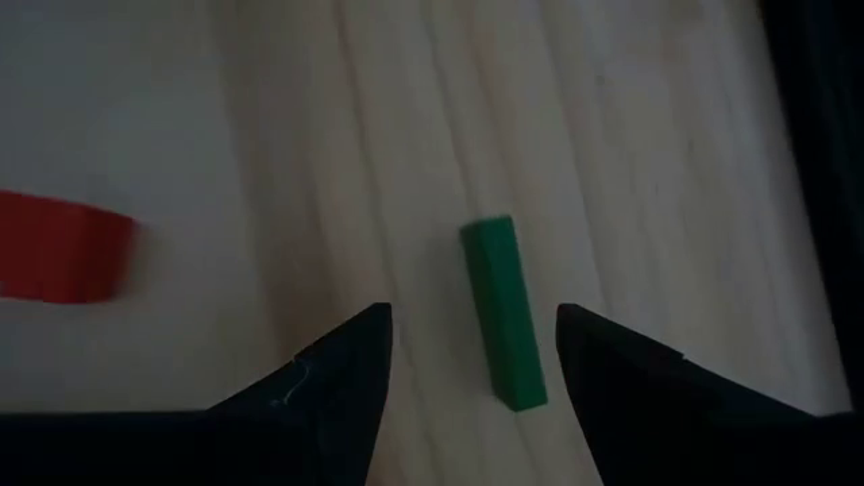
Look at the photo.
the fingertips are the origin. camera axes are x right, y down, z forward. where is the green bar, in centimetres? -> (1.4, 0.7, 5.4)
